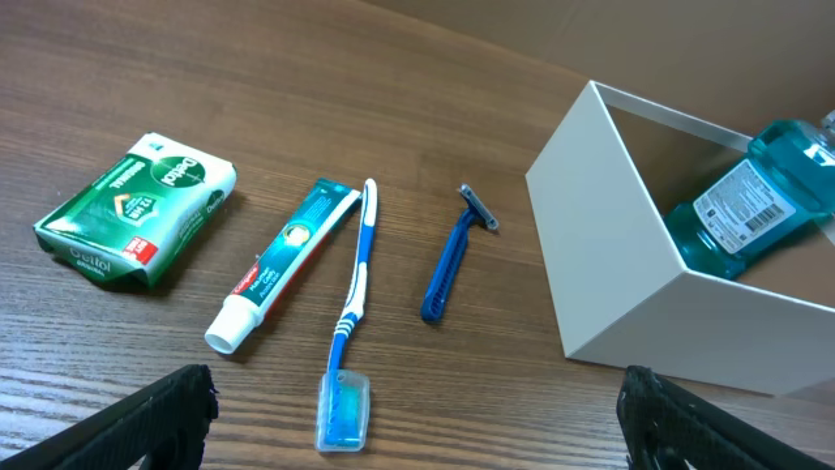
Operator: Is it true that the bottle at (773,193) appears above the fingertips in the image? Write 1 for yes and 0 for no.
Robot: 1
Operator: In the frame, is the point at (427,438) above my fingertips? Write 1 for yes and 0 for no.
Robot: 0
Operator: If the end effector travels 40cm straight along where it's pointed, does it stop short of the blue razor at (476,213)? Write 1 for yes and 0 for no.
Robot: 0
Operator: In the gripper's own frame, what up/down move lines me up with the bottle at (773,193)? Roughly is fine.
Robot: down 4cm
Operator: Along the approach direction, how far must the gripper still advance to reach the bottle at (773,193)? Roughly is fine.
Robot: 23cm
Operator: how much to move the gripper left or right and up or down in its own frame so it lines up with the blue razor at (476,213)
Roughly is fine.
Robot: right 4cm, then down 6cm
